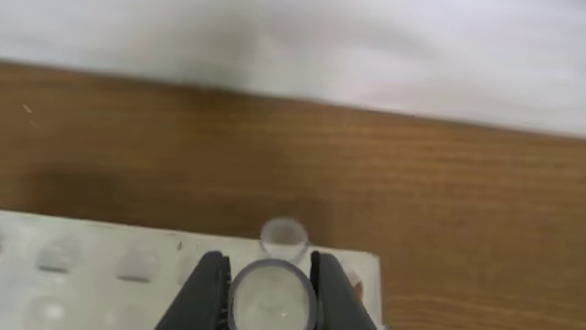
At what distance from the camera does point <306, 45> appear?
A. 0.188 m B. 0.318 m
B.
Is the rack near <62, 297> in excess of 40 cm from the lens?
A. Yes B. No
B.
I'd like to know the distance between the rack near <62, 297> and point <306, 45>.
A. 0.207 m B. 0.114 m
A.
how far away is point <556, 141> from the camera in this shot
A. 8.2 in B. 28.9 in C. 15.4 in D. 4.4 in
C.
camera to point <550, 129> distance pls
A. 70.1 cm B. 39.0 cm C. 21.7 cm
B.
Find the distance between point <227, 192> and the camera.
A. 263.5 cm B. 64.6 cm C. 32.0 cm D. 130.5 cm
C.
